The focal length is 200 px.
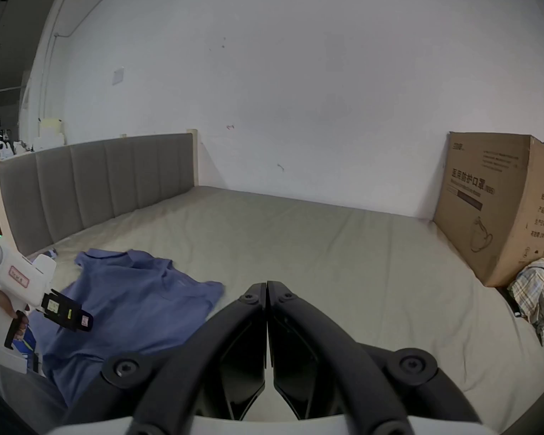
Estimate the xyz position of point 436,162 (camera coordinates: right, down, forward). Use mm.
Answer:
(881, -268, 819)

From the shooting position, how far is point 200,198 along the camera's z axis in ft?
3.522

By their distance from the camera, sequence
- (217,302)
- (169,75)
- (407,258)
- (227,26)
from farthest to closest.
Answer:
(169,75) > (227,26) > (407,258) > (217,302)

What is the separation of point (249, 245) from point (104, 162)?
2.364 feet

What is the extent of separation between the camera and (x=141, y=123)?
1355 mm

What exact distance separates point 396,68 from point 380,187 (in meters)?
0.649

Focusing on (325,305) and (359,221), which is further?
(359,221)

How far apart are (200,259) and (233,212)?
36.8cm

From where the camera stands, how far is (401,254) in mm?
612

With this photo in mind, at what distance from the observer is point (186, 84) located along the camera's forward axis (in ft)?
3.643

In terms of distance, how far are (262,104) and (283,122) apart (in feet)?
0.548

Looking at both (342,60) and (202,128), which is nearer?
(342,60)

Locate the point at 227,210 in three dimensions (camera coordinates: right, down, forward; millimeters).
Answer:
(-208, -33, 930)

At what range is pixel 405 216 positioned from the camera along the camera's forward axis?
94.7cm

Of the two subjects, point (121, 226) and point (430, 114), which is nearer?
point (121, 226)

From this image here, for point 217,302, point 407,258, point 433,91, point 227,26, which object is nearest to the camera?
point 217,302

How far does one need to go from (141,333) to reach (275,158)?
1029 mm

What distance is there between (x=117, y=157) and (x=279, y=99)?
882 millimetres

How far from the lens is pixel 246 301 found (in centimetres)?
8.9

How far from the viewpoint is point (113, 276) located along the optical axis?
0.416 meters

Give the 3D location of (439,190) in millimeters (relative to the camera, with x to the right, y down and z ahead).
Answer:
(927, -121, 862)

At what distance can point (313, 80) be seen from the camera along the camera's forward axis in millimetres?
884

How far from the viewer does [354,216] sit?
92.4cm
